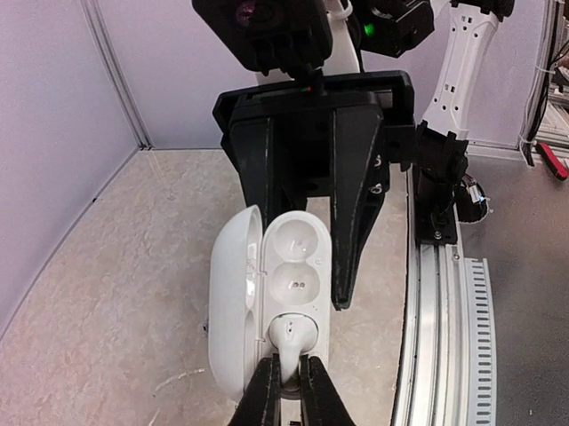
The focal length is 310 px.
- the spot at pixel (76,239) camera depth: 59.4 cm.
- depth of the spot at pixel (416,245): 46.4 cm.
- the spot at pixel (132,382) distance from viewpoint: 36.0 cm.
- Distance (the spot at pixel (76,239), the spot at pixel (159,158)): 29.9 cm.
